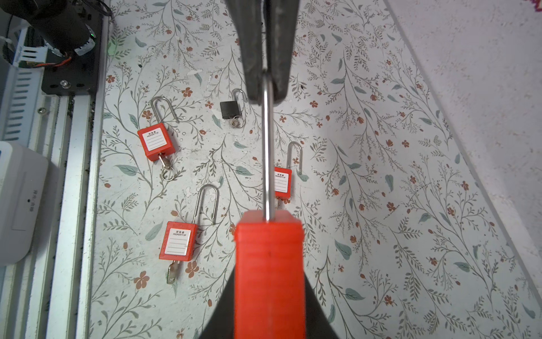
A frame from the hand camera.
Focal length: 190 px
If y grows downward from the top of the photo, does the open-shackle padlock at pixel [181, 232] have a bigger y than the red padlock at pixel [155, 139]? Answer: Yes
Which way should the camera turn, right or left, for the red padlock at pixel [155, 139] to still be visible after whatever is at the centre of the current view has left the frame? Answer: Left
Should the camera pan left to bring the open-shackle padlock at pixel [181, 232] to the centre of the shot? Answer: Yes
